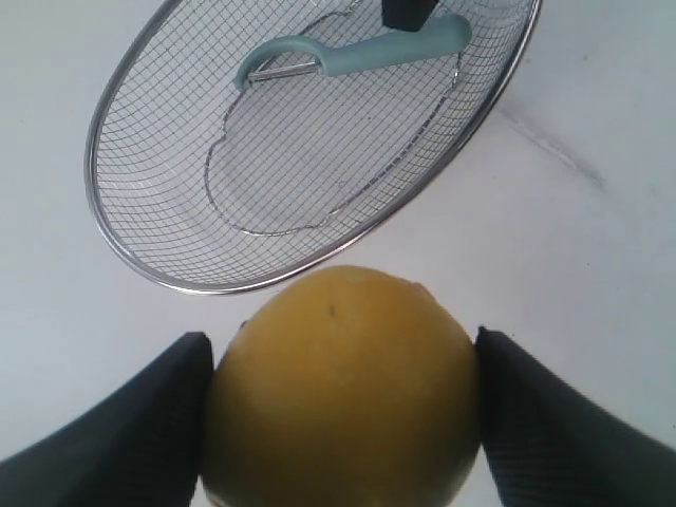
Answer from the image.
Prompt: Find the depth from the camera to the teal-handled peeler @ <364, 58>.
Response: 35.8 centimeters

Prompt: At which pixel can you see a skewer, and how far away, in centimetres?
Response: I'd need a view that shows the skewer, and this one doesn't.

